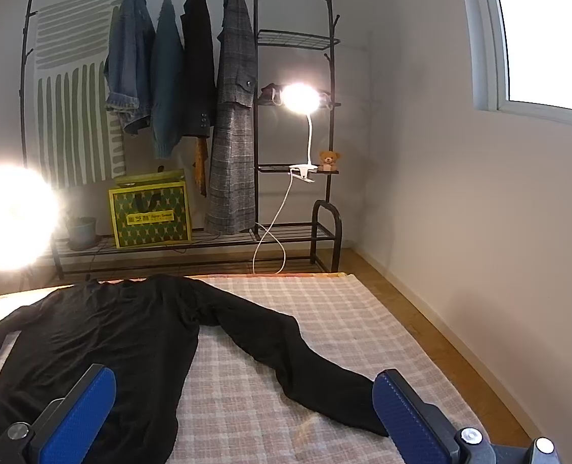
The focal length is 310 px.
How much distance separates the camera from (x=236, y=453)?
1.105ft

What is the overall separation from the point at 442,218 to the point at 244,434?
1239 mm

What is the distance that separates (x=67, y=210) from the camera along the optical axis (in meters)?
1.262

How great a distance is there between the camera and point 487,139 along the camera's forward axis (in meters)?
0.986

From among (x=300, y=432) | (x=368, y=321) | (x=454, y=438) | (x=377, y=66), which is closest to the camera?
(x=454, y=438)

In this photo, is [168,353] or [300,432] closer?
[300,432]

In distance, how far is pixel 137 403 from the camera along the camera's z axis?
0.385m

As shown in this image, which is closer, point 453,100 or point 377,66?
point 453,100

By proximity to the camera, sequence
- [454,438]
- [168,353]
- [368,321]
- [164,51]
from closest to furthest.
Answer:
[454,438]
[168,353]
[368,321]
[164,51]

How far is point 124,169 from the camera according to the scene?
4.048ft

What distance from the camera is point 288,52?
142.5cm

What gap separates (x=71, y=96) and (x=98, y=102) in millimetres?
146

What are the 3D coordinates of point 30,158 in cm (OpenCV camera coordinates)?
(-119.1, -40.9, 109.8)

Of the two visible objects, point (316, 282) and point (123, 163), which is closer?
point (316, 282)

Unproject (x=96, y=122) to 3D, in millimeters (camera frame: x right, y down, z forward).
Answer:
(-799, -513, 1128)

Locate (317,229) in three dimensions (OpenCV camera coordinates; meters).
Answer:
(0.183, -0.013, 1.823)

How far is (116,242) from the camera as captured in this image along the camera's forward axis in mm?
1230

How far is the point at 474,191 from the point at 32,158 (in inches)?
76.64

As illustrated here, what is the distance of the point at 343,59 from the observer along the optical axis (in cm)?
169.2

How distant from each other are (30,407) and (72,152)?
46.41 inches

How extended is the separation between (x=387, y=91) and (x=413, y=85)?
256 millimetres

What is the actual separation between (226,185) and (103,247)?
670 mm

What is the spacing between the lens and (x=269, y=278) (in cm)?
85.9
